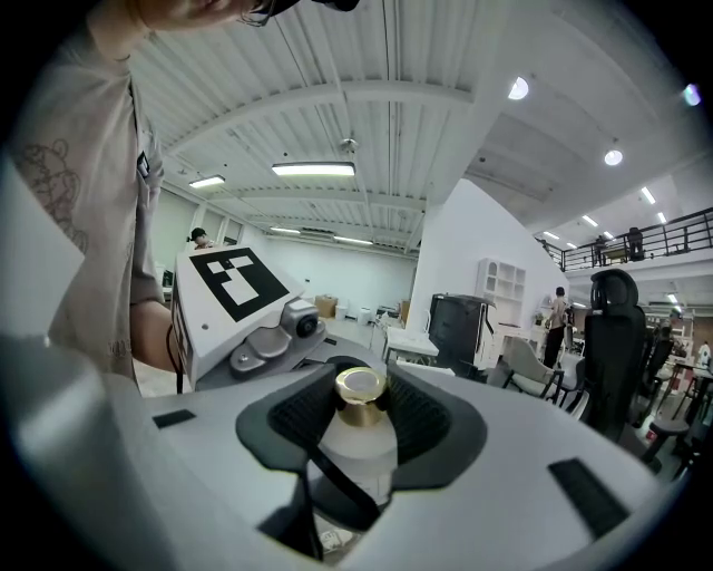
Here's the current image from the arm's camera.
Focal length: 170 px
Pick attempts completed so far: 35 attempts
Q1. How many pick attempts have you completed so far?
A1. 35 attempts

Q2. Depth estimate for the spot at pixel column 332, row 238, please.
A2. 5.46m

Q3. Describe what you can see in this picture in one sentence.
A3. A fisheye view shows dark gripper jaws around a small gold-coloured object, with a person close by on the left and a large white workspace with chairs, desks and an upper railing behind.

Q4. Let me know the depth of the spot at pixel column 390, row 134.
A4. 1.45m

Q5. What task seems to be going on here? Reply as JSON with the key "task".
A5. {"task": "gripping a small gold-coloured object"}

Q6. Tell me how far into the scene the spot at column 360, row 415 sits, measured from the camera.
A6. 0.08m

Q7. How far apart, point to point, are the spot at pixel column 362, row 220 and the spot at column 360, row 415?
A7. 4.33m

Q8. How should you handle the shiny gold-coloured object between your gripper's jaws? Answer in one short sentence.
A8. Hold it gently but firmly so it doesn't slip out of the jaws.

